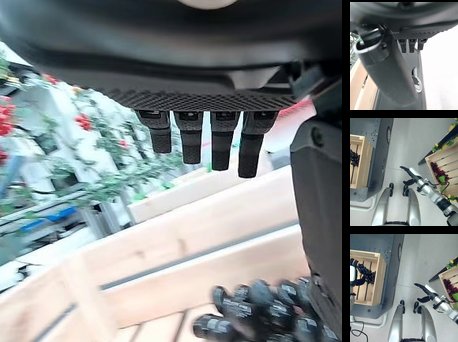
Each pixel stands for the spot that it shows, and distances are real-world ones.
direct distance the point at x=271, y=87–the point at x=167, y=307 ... 35.2 cm.
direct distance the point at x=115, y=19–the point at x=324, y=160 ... 5.8 cm.
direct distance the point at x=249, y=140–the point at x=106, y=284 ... 31.7 cm.
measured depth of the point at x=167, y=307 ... 33.6 cm.
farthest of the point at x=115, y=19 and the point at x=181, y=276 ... The point at x=181, y=276.
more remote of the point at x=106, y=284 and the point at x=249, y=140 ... The point at x=106, y=284.
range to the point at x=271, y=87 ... 6.2 cm.
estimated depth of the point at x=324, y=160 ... 6.0 cm.
